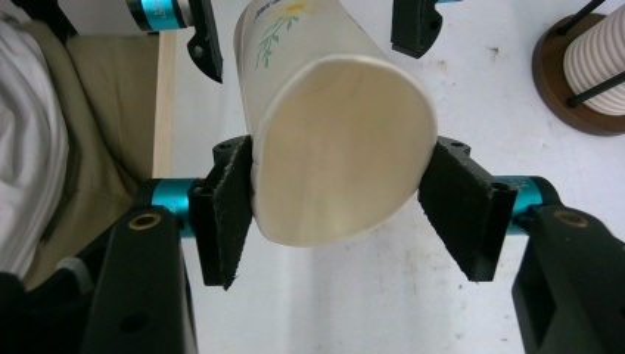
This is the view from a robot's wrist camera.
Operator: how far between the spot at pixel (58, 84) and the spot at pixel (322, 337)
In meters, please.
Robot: They're about 0.322 meters apart.
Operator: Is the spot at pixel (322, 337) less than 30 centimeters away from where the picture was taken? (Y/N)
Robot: Y.
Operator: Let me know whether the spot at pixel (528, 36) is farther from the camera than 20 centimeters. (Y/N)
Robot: Y.
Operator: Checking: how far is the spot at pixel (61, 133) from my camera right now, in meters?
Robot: It's roughly 0.275 meters from the lens.
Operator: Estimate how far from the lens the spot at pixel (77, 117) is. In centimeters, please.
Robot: 29.5 centimeters, roughly.
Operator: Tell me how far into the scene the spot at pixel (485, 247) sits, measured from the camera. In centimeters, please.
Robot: It's 7.9 centimeters away.
